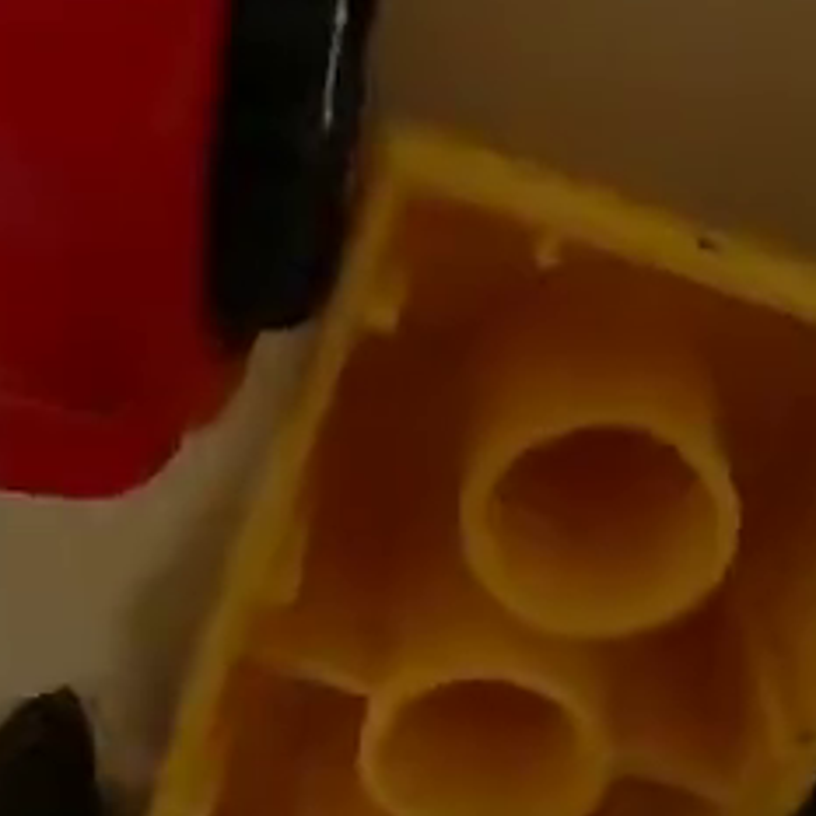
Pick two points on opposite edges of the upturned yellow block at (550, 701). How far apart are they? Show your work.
True size ≈ 3.5 cm
Opposite edges: (230, 583), (802, 794)
Apparent size = sqrt((802 - 230)^2 + (794 - 583)^2) = 610 px
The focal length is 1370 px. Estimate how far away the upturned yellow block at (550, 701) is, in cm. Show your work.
Depth = focal length * true size / apparent size = 1370 * 3.5 / 610 = 7.9 cm
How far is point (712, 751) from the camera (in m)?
0.08
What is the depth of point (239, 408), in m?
0.09
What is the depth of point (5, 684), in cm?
10.4
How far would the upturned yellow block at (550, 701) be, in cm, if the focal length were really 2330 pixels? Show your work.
Depth = focal length * true size / apparent size = 2330 * 3.5 / 610 = 13.4 cm
